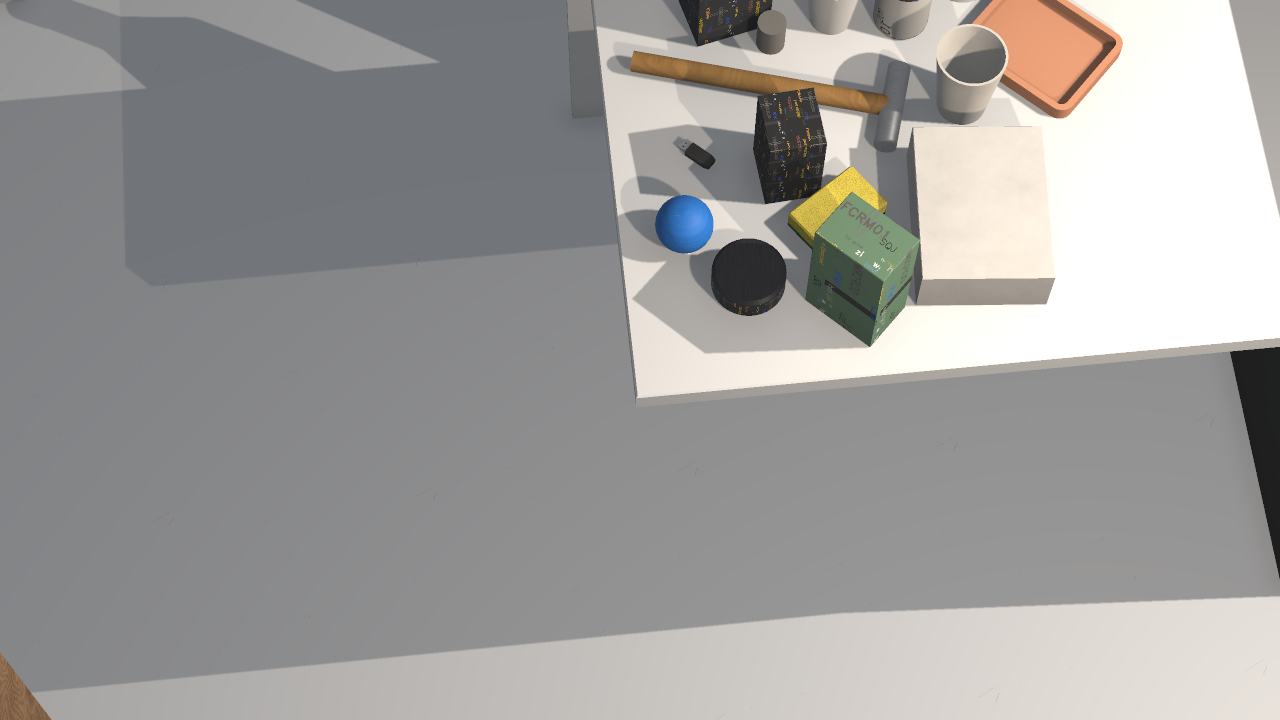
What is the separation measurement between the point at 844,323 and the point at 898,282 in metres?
0.111

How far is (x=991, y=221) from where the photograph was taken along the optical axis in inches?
111.15

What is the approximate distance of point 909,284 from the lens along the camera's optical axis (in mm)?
2799

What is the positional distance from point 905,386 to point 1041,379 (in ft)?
0.687

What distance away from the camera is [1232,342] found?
111.89 inches

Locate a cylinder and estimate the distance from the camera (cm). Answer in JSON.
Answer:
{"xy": [771, 32], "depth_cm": 295.3}

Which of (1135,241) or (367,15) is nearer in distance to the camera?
(1135,241)

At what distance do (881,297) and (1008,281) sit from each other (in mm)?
171

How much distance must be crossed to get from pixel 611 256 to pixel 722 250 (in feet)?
3.602

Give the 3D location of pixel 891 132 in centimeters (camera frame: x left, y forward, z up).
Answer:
(-29.2, 292.0, 26.4)

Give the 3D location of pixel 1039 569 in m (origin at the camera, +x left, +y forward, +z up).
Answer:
(-0.592, 3.725, -0.310)

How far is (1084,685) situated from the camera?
11.981ft

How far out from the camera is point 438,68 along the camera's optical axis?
160.41 inches

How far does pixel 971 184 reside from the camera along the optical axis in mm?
2842

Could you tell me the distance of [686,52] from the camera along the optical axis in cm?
299.3

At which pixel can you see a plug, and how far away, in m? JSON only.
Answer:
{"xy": [697, 154], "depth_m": 2.925}

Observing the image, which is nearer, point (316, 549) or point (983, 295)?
point (983, 295)

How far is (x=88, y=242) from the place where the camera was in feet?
12.939

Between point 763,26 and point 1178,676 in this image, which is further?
point 1178,676
